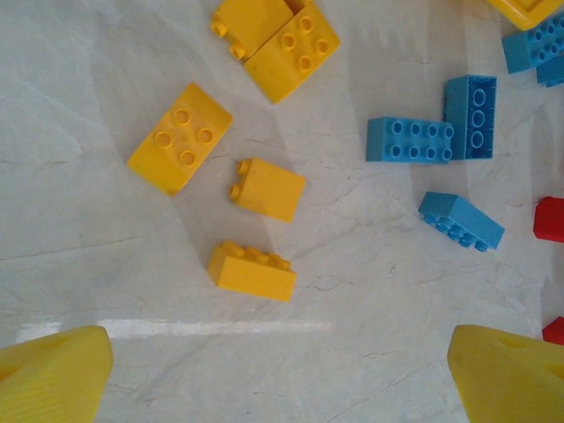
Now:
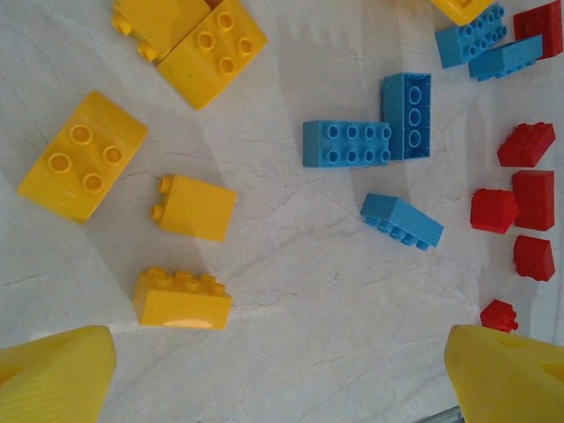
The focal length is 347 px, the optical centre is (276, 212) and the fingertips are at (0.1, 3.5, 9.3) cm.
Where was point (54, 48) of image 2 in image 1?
[164, 47]
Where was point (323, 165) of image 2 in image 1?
[386, 159]
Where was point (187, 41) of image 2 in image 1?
[272, 42]
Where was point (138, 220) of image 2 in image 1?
[217, 198]
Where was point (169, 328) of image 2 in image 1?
[240, 294]
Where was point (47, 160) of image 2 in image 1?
[154, 136]
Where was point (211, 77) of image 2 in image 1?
[289, 74]
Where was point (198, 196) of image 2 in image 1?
[272, 179]
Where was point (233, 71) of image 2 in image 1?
[309, 68]
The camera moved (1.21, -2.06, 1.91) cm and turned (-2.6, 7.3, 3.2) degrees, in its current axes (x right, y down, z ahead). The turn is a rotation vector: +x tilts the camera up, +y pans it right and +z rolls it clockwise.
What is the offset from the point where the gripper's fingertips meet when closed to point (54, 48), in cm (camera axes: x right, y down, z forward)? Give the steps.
In image 1: (164, 47)
Lens distortion: small
With the camera's turn undone = (164, 47) rotated by (2.6, -7.3, -3.2) degrees = (99, 26)
Parallax in x = 99 − 54 = 45 px
Pixels from centre = 99 − 276 = -177 px
Depth = (focal length × move right − pixels from centre × move ahead) / parallax = (347 × 1.21 − (-177) × 1.91) / 45 = (419.87 − (-338.07)) / 45 = 757.94 / 45 = 16.8 cm
Right of the camera ≈ -10.9 cm
Down from the camera ≈ -8.0 cm
Offset = (right, down, depth) − fingertips = (-10.9, -8.0, 16.8) − (0.1, 3.5, 9.3) = (-11.0, -11.5, 7.5) cm
Between the fingers? no
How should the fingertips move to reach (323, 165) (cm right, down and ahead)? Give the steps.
In image 1: (386, 159)
Lens distortion: small
With the camera's turn undone = (386, 159) rotated by (2.6, -7.3, -3.2) degrees = (336, 140)
Parallax in y = 140 − 165 = -25 px
Pixels from centre = 140 − 212 = -72 px
Depth = (focal length × move down − pixels from centre × move ahead) / parallax = (347 × (-2.06) − (-72) × 1.91) / (-25) = (-714.82 − (-137.52)) / (-25) = -577.3 / (-25) = 23.1 cm
Right of the camera = (x − centre x) × depth / focal length = (323 − 276) × 23.1 / 347 = 3.1 cm
Down from the camera = (y − centre y) × depth / focal length = (165 − 212) × 23.1 / 347 = -3.1 cm
Offset = (right, down, depth) − fingertips = (3.1, -3.1, 23.1) − (0.1, 3.5, 9.3) = (3.0, -6.6, 13.8) cm
Between the fingers? no
